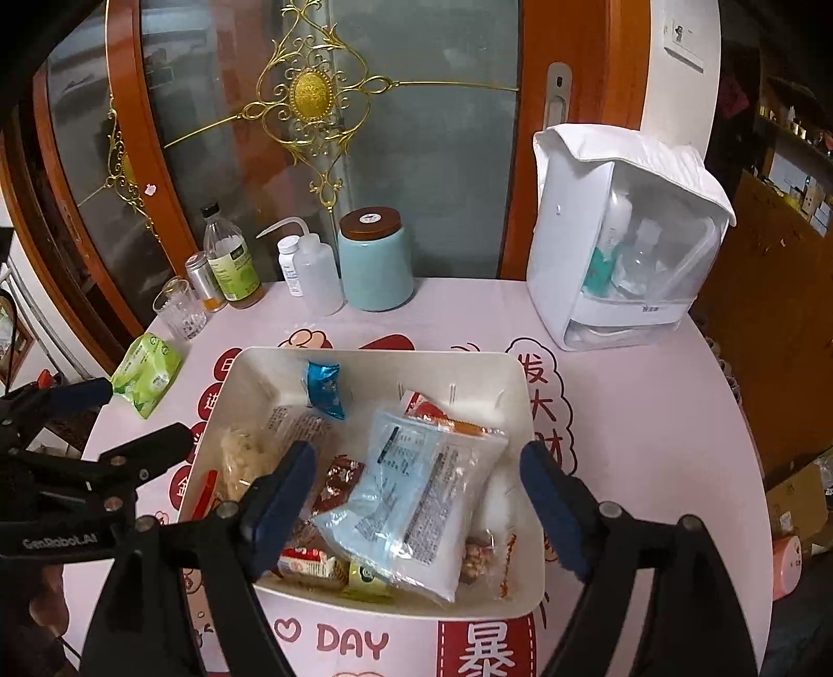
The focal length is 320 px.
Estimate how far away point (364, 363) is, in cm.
32.7
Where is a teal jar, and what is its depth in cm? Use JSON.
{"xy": [374, 250], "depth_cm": 39.6}
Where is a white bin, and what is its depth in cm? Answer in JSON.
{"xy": [481, 389], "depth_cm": 34.6}
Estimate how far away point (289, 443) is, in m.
0.293
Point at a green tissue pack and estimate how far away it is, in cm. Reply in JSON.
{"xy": [149, 367], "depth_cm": 37.3}
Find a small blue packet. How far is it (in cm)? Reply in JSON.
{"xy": [322, 389], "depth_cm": 32.9}
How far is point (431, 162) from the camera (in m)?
0.408
